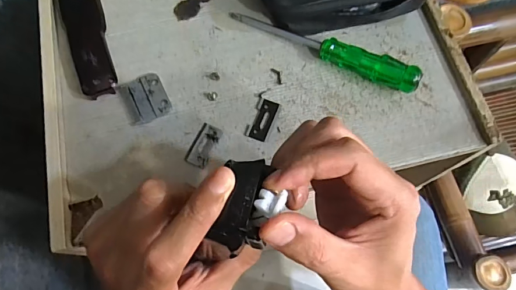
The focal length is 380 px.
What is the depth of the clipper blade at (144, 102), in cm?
36.4
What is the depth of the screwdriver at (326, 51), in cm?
36.4
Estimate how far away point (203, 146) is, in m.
0.344
